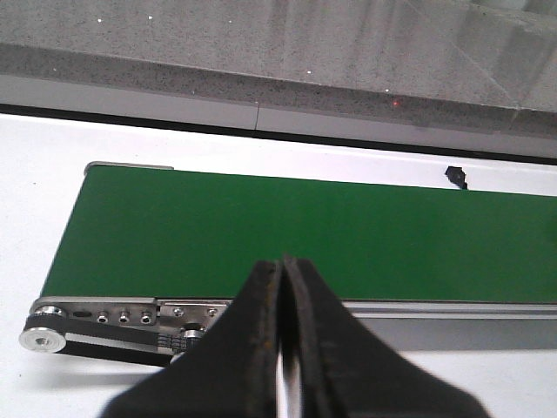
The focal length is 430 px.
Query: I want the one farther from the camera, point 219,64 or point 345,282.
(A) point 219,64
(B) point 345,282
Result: A
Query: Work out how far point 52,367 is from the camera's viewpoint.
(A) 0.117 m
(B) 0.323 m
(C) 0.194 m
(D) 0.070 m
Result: B
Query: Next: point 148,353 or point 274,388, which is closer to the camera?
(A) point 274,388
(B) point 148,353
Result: A
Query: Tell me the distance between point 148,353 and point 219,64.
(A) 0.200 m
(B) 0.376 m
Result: B
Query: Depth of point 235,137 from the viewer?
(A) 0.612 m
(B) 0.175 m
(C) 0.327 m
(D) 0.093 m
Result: A
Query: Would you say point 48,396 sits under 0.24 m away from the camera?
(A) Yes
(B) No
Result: B
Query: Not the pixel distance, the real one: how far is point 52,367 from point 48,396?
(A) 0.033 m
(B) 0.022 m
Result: B
